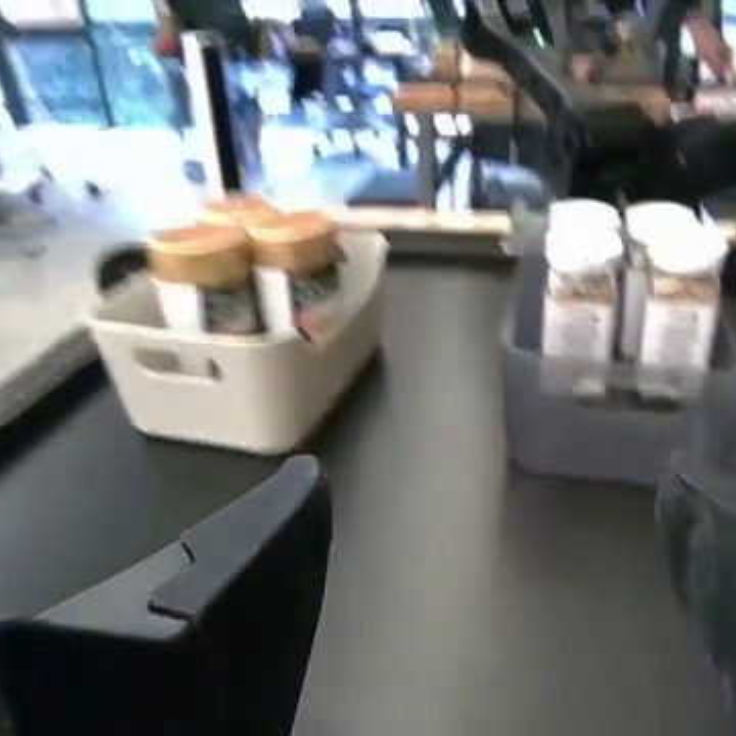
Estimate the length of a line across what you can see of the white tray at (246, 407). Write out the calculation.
Real size ≈ 19.1 cm
Opposite edges: (115, 386), (381, 327)
Size in pixels = √((381 - 115)² + (386 - 327)²) = 272 px
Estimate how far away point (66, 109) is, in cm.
385.1
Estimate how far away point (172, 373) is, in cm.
39.5
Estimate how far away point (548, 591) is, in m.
0.316
